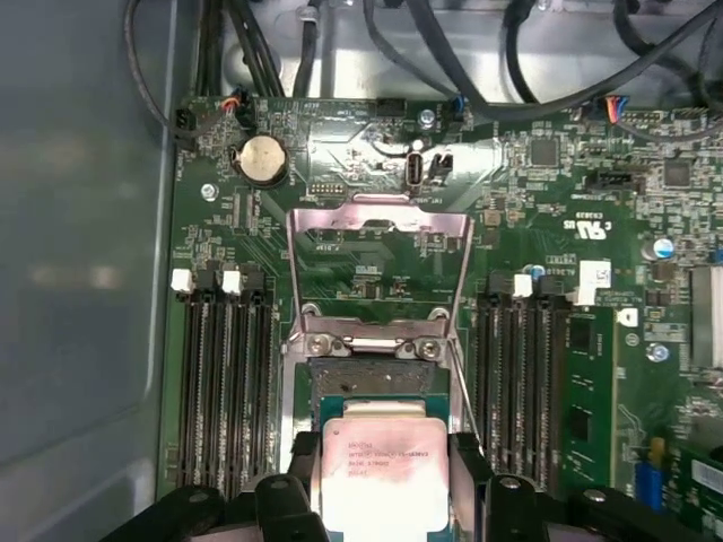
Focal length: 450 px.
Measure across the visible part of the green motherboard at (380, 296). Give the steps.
Actual span ~ 21.8 cm
Opposite edges: (172, 296), (690, 296)
Apparent span = 690 - 172 = 518 px
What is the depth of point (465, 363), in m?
0.189
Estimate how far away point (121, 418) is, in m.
0.166
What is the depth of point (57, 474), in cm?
13.2
